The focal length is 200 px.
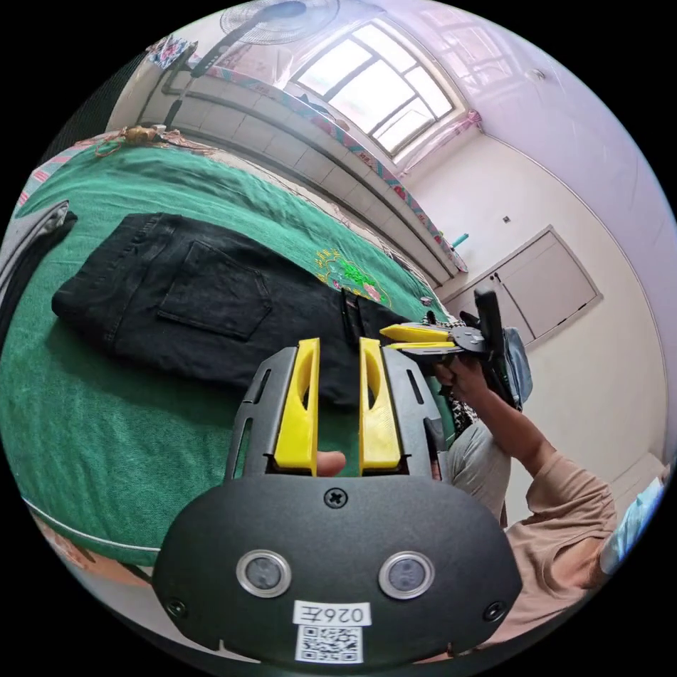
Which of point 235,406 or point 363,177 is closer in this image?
point 235,406

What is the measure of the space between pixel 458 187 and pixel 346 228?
3304 mm

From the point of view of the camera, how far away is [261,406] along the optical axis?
0.078 meters

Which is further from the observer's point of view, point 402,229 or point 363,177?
point 402,229

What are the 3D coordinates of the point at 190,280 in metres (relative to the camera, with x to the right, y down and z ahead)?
(-0.171, -0.068, 0.190)

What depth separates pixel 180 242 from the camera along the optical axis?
0.631 ft

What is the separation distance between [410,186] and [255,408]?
430.5cm

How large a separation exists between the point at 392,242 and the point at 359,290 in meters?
1.583

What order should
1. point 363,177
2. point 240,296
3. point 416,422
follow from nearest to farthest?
point 416,422 → point 240,296 → point 363,177

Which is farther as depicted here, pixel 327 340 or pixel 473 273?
pixel 473 273

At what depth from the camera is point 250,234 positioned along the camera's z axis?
329 mm

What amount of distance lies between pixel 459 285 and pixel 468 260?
0.404m

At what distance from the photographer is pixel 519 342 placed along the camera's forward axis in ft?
2.524

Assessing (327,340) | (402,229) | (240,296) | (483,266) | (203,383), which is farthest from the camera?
(483,266)

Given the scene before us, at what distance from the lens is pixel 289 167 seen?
1.021 meters

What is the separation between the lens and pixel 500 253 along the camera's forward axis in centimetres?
198.7

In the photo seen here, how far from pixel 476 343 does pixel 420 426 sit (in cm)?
26.0

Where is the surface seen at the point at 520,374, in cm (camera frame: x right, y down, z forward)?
(86.8, 16.8, 71.1)

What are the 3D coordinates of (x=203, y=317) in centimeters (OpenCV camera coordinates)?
(-14.4, -2.3, 18.7)

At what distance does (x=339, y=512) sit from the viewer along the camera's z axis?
0.041m

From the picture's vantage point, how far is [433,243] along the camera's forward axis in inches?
74.02

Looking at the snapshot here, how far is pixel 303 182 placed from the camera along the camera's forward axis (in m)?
1.146

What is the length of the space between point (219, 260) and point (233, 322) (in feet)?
0.305
